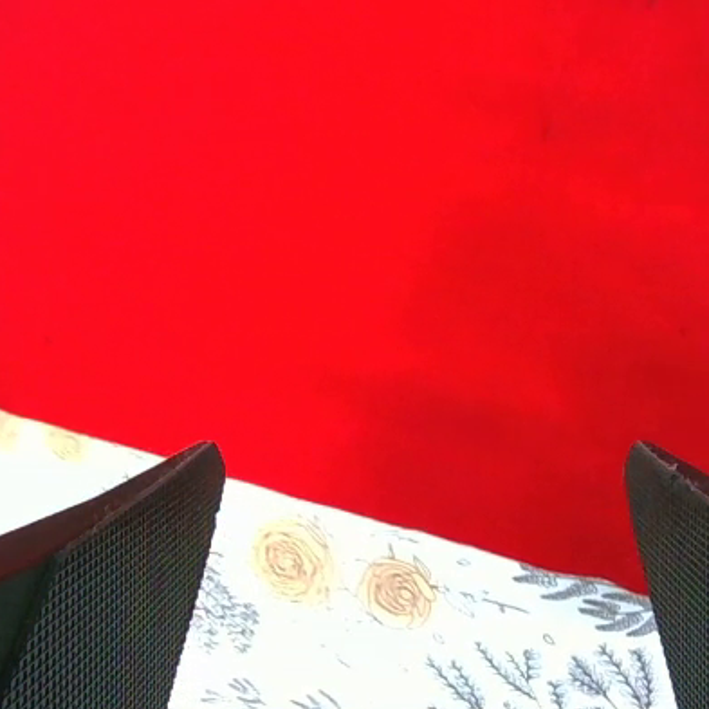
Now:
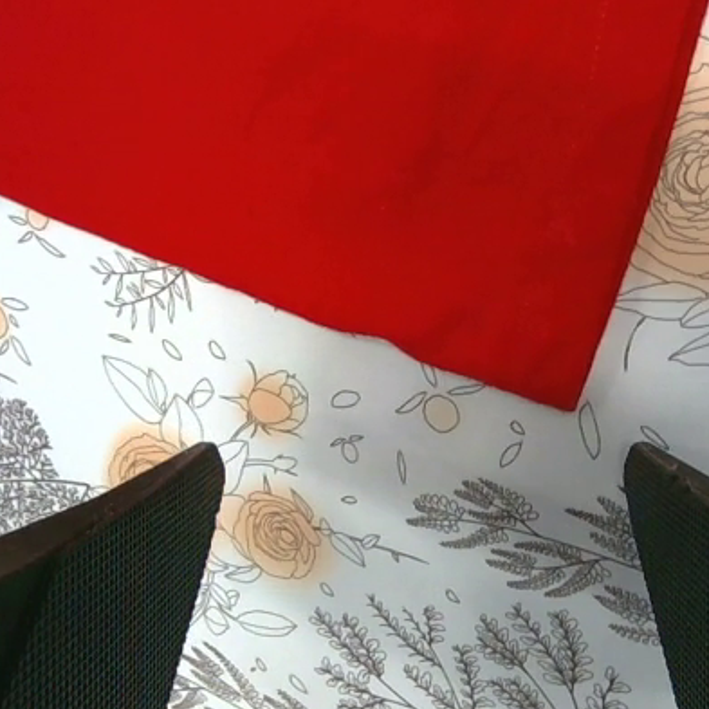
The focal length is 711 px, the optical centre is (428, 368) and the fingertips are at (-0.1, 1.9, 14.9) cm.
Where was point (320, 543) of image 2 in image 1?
[435, 599]
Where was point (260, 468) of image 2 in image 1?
[386, 537]
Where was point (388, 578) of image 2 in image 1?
[494, 626]
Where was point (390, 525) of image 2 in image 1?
[498, 582]
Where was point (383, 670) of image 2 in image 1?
[484, 705]
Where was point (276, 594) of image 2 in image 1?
[392, 643]
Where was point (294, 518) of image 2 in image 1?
[414, 579]
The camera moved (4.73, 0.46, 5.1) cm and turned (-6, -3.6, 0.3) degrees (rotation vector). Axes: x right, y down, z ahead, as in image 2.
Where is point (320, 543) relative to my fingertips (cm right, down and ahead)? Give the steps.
In image 1: (435, 599)
Lens distortion: small
With the camera's turn undone = (435, 599) rotated by (6, 3.6, -0.3) degrees = (480, 519)
Shift in x = 480 − 320 = 160 px
Pixels from centre = 480 − 428 = 52 px
Depth = (focal length × move right − pixels from centre × move ahead) / shift = (711 × 4.73 − 52 × 5.1) / 160 = (3363.03 − 265.2) / 160 = 3097.83 / 160 = 19.4 cm
Right of the camera = (x − centre x) × depth / focal length = (320 − 428) × 19.4 / 711 = -2.9 cm
Down from the camera = (y − centre y) × depth / focal length = (543 − 368) × 19.4 / 711 = 4.8 cm
From the fingertips = (right, down, depth) − fingertips = (-2.9, 4.8, 19.4) − (-0.1, 1.9, 14.9) = (-2.8, 2.9, 4.5) cm
Would the fingertips close on that exact spot? no
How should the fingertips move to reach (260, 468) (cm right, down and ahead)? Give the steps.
In image 1: (386, 537)
Lens distortion: small
With the camera's turn undone = (386, 537) rotated by (6, 3.6, -0.3) degrees = (432, 460)
Shift in x = 432 − 260 = 172 px
Pixels from centre = 432 − 428 = 4 px
Depth = (focal length × move right − pixels from centre × move ahead) / shift = (711 × 4.73 − 4 × 5.1) / 172 = (3363.03 − 20.4) / 172 = 3342.63 / 172 = 19.4 cm
Right of the camera = (x − centre x) × depth / focal length = (260 − 428) × 19.4 / 711 = -4.6 cm
Down from the camera = (y − centre y) × depth / focal length = (468 − 368) × 19.4 / 711 = 2.7 cm
From the fingertips = (right, down, depth) − fingertips = (-4.6, 2.7, 19.4) − (-0.1, 1.9, 14.9) = (-4.5, 0.8, 4.5) cm
Would the fingertips close on that exact spot? no
